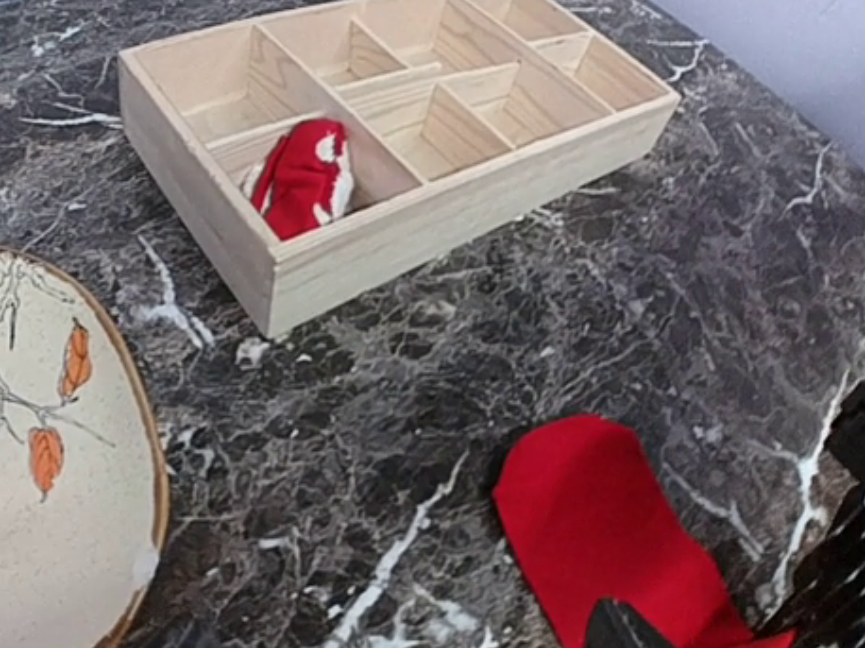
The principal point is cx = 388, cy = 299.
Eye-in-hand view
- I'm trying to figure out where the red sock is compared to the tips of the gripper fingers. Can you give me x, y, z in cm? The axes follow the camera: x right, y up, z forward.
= (8.3, -4.4, 15.5)
